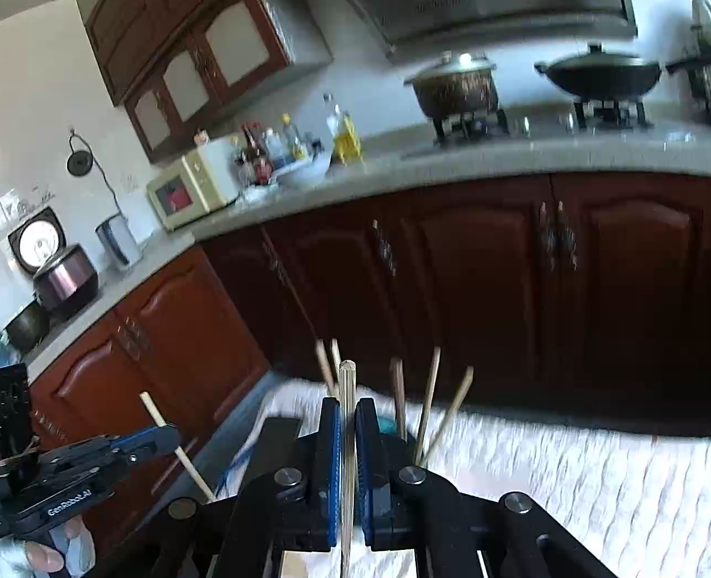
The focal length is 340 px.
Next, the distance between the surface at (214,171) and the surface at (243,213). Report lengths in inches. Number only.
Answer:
17.3
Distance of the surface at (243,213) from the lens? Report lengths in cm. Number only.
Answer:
101.1
